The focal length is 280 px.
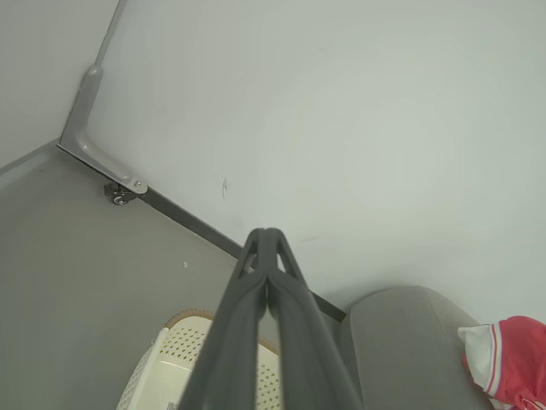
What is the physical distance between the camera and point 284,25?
1.542 feet

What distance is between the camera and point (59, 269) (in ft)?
1.584

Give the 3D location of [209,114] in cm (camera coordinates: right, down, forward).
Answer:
(-13.0, -18.7, 56.8)

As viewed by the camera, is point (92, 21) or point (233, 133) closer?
point (92, 21)

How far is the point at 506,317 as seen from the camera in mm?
848

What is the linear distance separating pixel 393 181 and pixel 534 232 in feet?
1.304

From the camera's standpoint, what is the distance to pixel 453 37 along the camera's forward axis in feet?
1.501

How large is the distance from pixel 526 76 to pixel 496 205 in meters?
0.290

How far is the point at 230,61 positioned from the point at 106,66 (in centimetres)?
24.5

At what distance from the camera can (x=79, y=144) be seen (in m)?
0.563

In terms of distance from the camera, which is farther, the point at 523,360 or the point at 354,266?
the point at 354,266

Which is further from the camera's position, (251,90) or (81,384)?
(251,90)

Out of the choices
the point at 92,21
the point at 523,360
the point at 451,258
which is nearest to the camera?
the point at 92,21

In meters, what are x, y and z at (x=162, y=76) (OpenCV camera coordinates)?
(-0.214, -0.251, 0.530)

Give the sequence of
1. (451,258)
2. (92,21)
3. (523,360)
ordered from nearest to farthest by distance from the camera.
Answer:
1. (92,21)
2. (523,360)
3. (451,258)

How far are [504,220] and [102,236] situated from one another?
91.9cm

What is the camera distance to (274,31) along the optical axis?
0.476 metres

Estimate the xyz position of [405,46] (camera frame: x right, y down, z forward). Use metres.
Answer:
(0.234, -0.277, 0.473)

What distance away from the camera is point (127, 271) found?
565 millimetres

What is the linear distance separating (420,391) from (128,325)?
22.91 inches

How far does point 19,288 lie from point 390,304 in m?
0.787

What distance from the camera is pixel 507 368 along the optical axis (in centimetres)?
48.5

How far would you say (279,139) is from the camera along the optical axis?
1.939ft
